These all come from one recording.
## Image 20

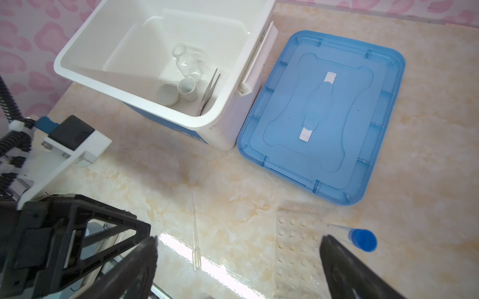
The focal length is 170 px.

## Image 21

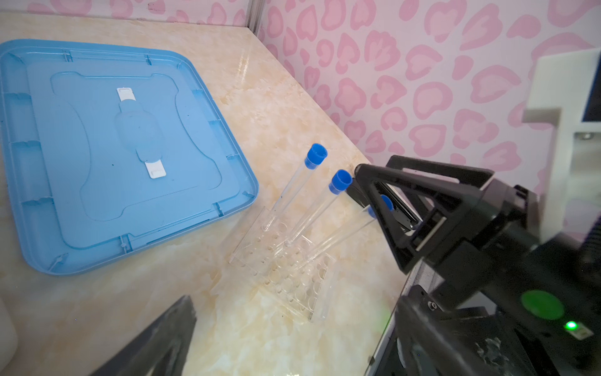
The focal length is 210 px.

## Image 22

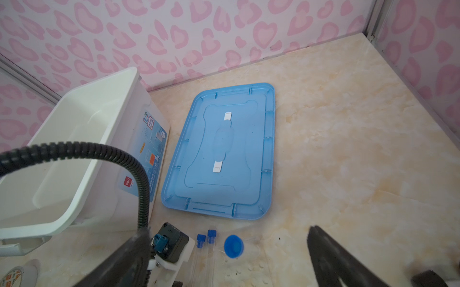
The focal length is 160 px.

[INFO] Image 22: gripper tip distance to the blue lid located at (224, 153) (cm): 28
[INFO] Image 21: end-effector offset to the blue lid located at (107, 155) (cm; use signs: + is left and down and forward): [23, 0, 20]
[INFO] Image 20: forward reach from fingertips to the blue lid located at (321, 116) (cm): 27
